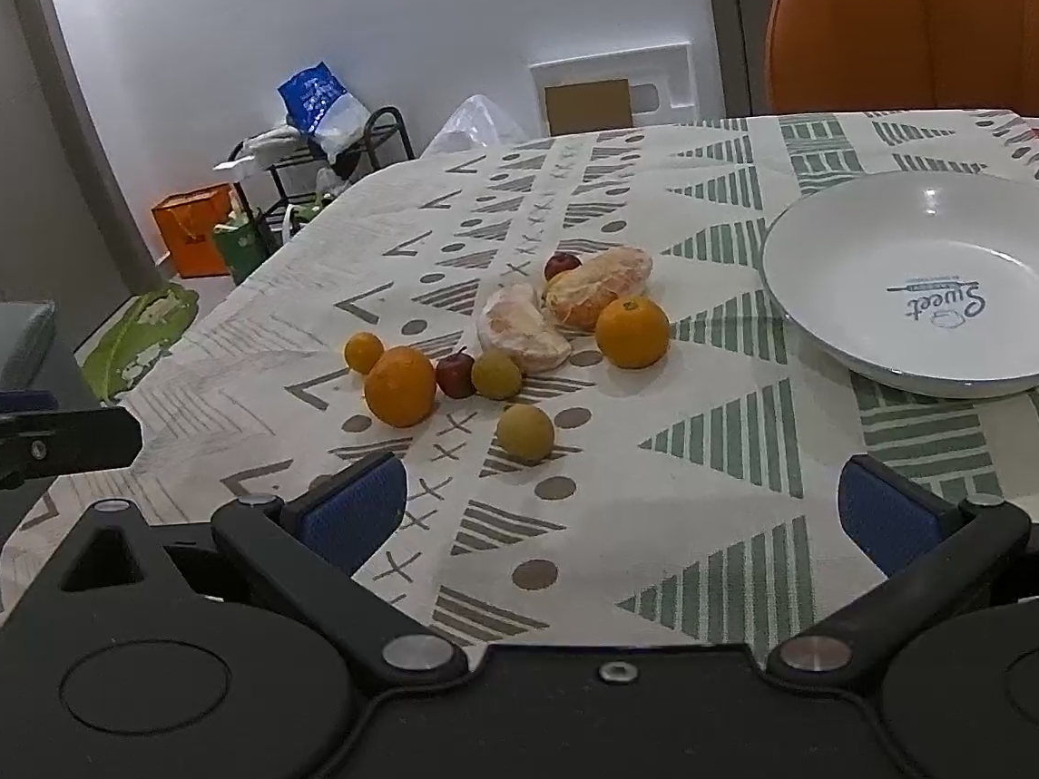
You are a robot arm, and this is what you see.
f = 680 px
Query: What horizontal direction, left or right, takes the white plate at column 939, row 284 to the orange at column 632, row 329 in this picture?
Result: left
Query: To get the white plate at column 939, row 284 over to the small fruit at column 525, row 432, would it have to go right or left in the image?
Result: left
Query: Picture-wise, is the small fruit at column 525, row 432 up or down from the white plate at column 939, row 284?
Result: down
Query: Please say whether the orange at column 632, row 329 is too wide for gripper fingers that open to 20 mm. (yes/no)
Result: Yes.
